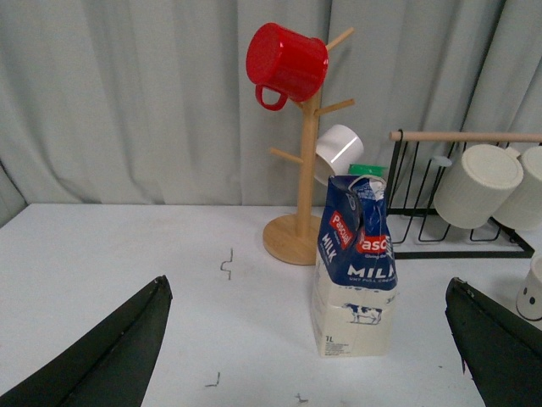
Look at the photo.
[INFO] remaining stroke from the jaw tips to the cup at (286, 63): 30.2cm
[INFO] the cup at (286, 63) above/below tool axis (wrist cam): 2.5cm up
